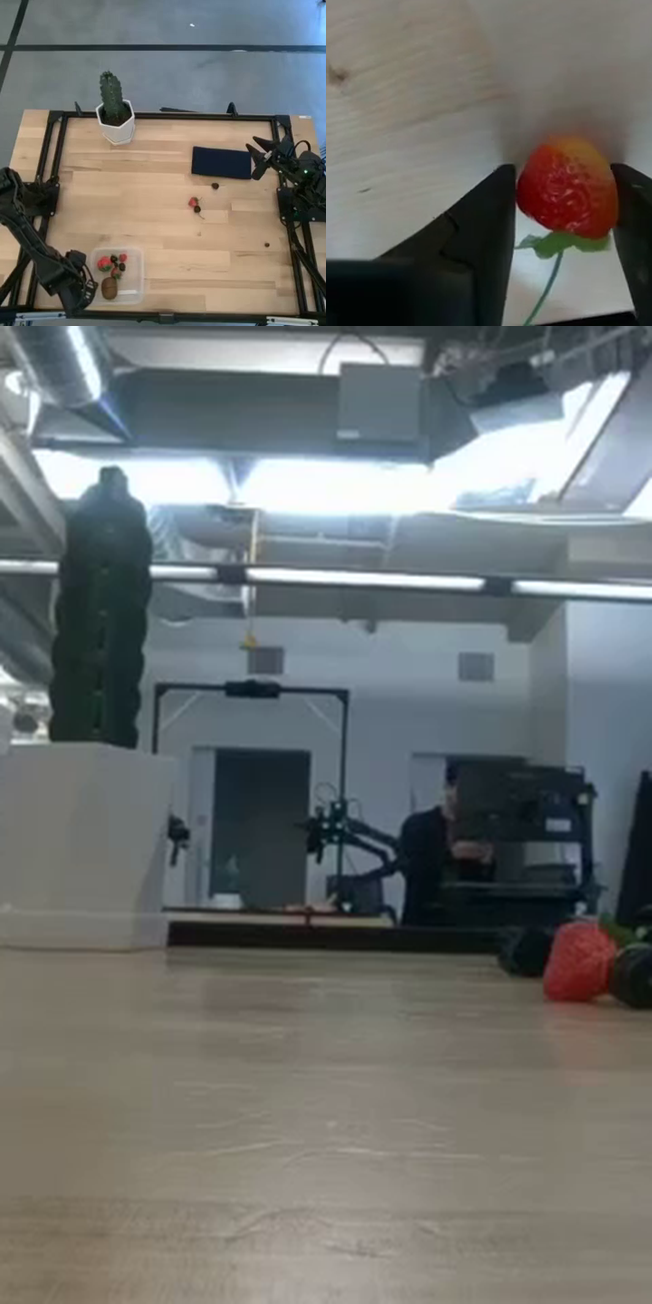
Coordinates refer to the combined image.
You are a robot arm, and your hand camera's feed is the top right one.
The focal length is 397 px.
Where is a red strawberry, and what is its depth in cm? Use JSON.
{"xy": [568, 186], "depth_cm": 9.1}
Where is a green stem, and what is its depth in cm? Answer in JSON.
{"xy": [554, 274], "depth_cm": 13.2}
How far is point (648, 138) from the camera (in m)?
0.102
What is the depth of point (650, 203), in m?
0.077
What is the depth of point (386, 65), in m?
0.098
